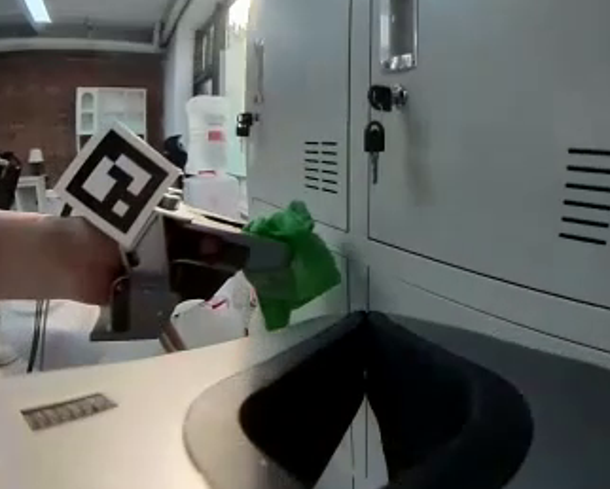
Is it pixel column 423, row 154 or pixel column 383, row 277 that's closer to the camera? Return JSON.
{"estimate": "pixel column 423, row 154"}

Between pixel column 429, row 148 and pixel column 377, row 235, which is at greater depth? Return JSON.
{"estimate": "pixel column 377, row 235"}

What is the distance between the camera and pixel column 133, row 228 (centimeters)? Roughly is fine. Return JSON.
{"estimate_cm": 19}

